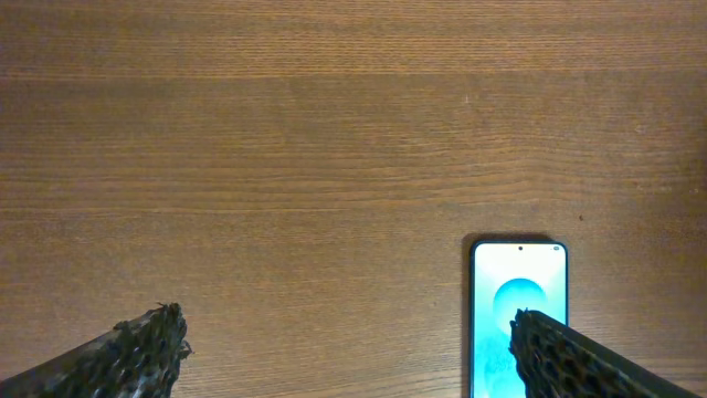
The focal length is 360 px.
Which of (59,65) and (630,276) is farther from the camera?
(630,276)

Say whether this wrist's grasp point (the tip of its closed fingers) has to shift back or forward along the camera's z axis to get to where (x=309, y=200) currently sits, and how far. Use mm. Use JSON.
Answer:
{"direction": "forward", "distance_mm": 183}

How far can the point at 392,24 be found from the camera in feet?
0.953

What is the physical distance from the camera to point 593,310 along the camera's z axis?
0.945ft

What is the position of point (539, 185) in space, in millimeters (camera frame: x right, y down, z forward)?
(151, -12, 291)

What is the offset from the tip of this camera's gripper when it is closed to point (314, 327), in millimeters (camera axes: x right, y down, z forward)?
(-30, 64, 178)

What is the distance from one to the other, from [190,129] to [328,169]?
0.363 ft

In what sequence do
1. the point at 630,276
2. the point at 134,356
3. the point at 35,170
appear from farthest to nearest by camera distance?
1. the point at 630,276
2. the point at 35,170
3. the point at 134,356

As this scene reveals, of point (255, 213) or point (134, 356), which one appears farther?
point (255, 213)

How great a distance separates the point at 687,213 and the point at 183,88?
0.424 meters

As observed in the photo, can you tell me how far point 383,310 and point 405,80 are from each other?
0.183 m

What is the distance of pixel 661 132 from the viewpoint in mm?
301

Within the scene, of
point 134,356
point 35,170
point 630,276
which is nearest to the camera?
point 134,356

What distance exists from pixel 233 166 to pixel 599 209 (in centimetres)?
29.7

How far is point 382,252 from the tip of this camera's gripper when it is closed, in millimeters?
186

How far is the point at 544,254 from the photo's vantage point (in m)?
0.278

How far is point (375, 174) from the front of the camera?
28.3 cm

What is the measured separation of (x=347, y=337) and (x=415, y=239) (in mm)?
92

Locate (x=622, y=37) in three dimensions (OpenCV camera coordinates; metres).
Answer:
(0.229, -0.139, 0.303)

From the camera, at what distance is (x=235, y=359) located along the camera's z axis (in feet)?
0.880

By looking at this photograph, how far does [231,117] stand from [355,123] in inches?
3.79

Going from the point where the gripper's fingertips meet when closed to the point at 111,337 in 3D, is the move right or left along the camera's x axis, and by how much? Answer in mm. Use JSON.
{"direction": "left", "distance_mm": 48}

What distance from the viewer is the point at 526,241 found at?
283 millimetres

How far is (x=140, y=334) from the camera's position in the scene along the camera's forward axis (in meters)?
0.077

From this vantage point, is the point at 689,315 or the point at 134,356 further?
the point at 689,315

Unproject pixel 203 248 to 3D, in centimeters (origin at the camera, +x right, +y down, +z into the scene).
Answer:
(-11.4, 3.7, 27.1)

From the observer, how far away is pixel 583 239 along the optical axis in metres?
0.291
